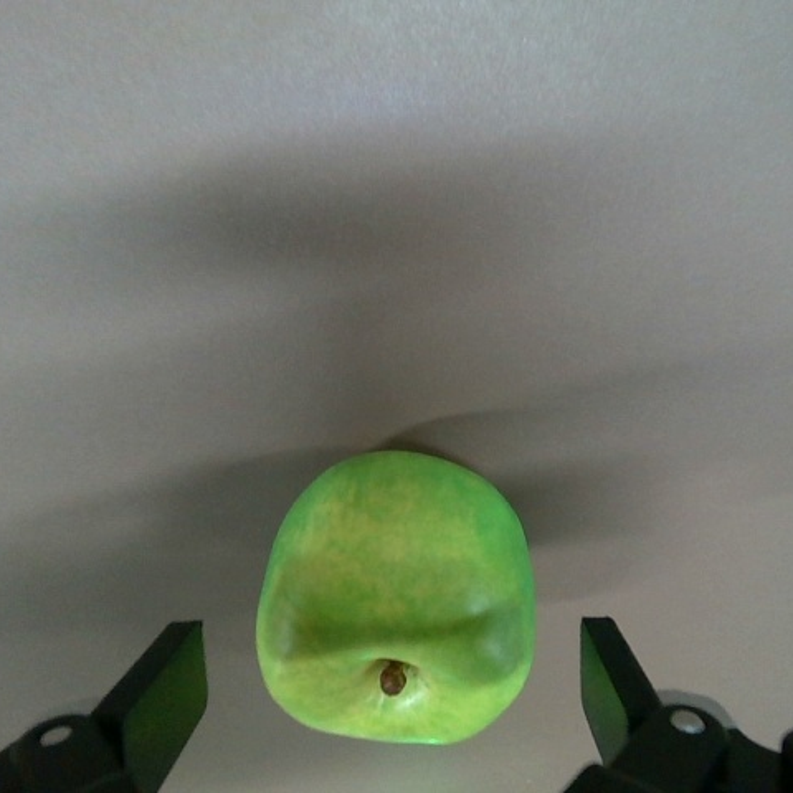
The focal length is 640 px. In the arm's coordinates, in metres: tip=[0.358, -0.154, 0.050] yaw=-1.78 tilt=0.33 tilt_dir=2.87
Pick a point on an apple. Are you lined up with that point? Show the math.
Apple: at (395, 618)
Where the gripper would land: (392, 631)
Gap right in the image ≈ 0.002 m
Gap up in the image ≈ 0.006 m
Image right, in the arm's axes = (cos(yaw), sin(yaw)) = (cos(-1.78), sin(-1.78)) = (-0.208, -0.978)
Image up, in the arm's axes = (-sin(yaw), cos(yaw)) = (0.978, -0.208)
Move = gap right · image right + gap up · image up = 0.002 · (-0.208, -0.978) + 0.006 · (0.978, -0.208) = (0.005, -0.003) m
Goal = tip + move = (0.358, -0.154) + (0.005, -0.003) = (0.363, -0.157) m
Distance to move = √(0.005² + (-0.003)²) = 0.006 m
Lined up (within 0.02 m)? 0.006 < 0.02, so yes
